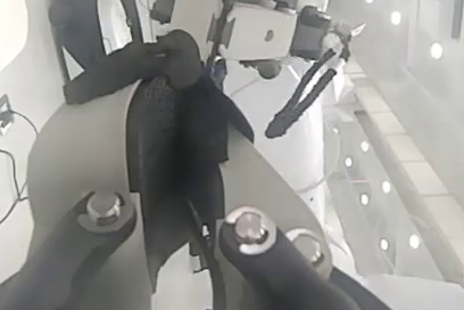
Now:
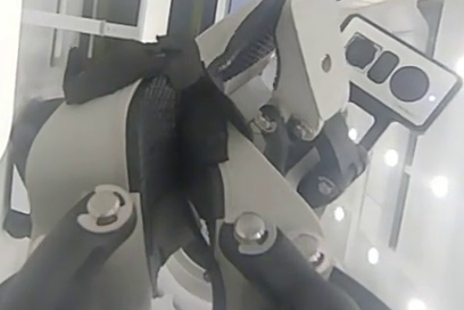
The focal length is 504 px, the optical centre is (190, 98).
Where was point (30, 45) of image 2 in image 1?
out of view
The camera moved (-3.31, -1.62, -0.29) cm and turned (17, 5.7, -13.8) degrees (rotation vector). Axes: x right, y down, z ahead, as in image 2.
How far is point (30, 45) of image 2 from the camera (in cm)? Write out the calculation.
Match in image 1: out of view, so can't triangulate
Depth ≈ 239.1 cm
